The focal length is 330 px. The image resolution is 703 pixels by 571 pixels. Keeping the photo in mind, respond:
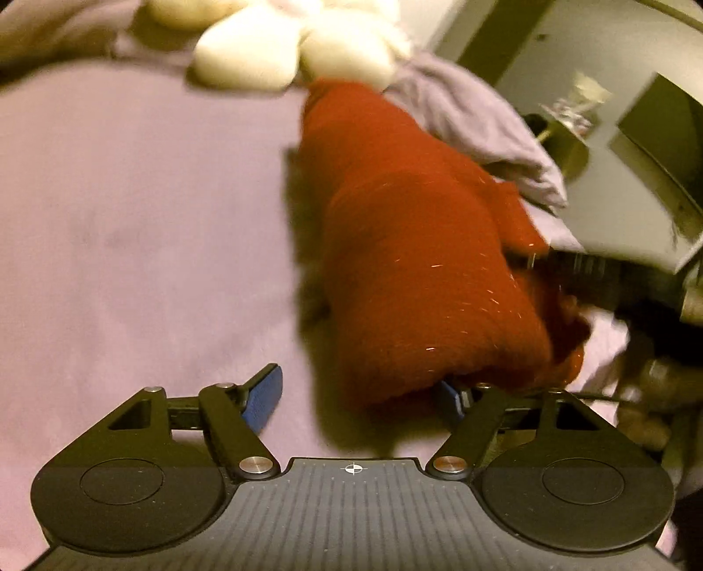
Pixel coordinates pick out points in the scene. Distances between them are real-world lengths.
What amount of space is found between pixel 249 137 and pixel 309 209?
112mm

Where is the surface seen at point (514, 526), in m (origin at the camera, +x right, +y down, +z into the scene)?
(0.028, 0.040, 0.041)

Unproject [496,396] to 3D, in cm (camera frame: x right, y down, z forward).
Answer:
(4.5, 3.3, 9.2)

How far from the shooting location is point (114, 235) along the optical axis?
0.15 metres

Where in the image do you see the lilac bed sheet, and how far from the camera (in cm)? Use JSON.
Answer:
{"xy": [132, 220], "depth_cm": 16.5}

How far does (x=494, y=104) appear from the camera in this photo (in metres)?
0.49

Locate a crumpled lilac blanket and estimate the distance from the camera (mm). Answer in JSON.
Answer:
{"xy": [474, 119], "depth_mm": 482}

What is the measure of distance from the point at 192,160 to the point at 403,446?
250 mm

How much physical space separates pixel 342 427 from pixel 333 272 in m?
0.07

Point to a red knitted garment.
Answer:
(412, 246)

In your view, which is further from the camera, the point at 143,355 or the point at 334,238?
the point at 334,238

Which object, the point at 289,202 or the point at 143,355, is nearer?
the point at 143,355

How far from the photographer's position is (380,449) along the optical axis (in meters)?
0.15

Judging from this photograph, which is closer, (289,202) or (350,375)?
(350,375)

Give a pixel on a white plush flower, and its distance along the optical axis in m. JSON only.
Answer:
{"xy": [272, 53], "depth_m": 0.373}

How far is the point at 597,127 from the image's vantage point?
4.963ft

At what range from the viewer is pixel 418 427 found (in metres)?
0.17

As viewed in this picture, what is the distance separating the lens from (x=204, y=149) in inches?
9.47

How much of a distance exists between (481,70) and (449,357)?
3632mm

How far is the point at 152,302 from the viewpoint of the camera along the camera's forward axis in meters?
0.14

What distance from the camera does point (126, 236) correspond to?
0.16m
